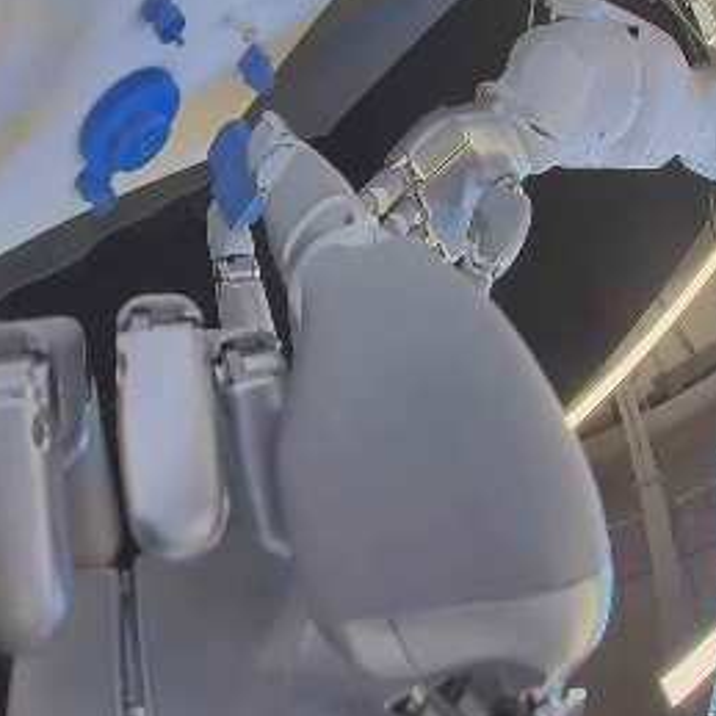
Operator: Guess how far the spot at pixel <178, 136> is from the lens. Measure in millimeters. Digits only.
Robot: 233
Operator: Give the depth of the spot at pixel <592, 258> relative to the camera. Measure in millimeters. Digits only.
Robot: 1019
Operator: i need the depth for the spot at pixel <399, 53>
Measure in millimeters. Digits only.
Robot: 559
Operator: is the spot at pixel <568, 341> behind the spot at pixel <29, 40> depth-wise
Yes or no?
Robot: Yes.
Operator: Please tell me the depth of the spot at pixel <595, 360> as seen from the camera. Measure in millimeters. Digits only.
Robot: 1175
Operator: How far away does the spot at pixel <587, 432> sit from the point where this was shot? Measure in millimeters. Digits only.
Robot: 2891
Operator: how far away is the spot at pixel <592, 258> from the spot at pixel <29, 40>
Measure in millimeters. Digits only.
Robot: 1276
